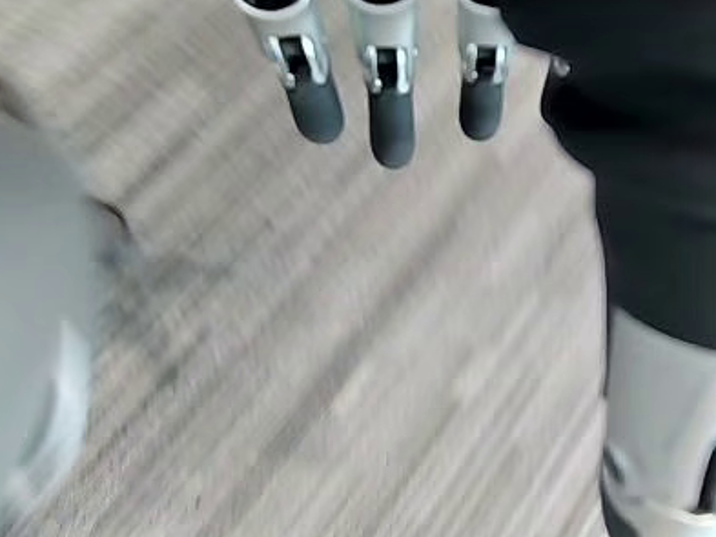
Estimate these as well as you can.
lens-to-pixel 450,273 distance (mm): 653
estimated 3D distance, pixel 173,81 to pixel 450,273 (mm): 354
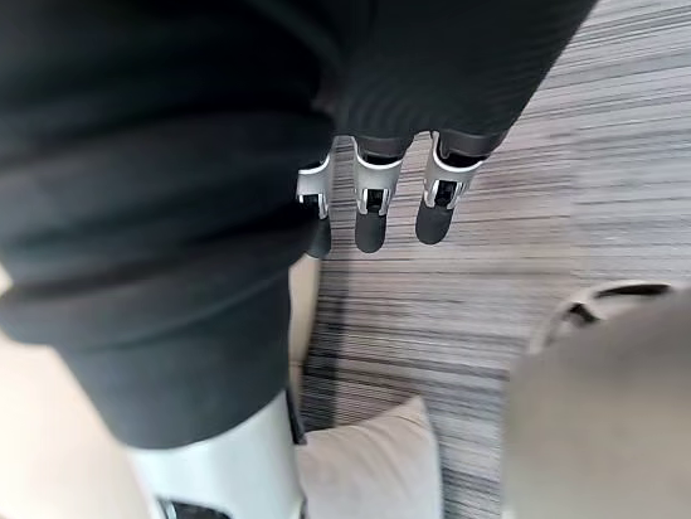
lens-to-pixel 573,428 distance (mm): 101
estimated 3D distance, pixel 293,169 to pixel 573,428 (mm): 99
